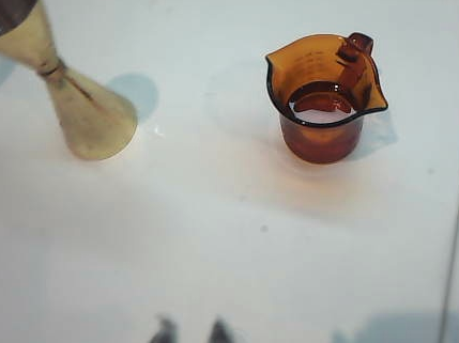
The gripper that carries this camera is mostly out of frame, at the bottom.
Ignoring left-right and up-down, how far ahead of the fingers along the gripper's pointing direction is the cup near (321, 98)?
Approx. 21.7cm.
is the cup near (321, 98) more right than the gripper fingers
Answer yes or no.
Yes
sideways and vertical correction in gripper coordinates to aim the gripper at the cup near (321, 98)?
Right 5.6cm, down 5.7cm.
